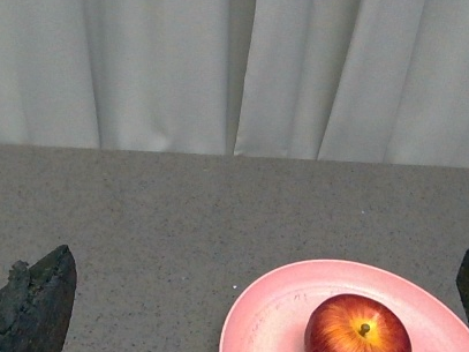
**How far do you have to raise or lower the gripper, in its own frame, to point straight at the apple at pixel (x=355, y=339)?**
20.5 centimeters down

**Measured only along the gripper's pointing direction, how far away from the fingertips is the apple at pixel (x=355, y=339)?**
~15.5 centimeters

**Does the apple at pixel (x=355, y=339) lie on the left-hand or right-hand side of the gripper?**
right

